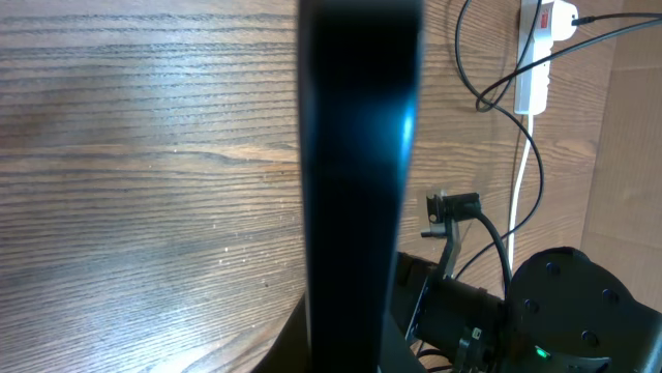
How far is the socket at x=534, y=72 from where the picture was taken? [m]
0.49 m.
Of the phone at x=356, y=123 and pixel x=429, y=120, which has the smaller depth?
The phone at x=356, y=123.
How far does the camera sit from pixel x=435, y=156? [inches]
16 in.
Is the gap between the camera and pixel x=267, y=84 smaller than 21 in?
Yes.
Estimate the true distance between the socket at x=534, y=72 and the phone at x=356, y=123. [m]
0.56 m.
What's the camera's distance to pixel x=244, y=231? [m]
0.28 m.
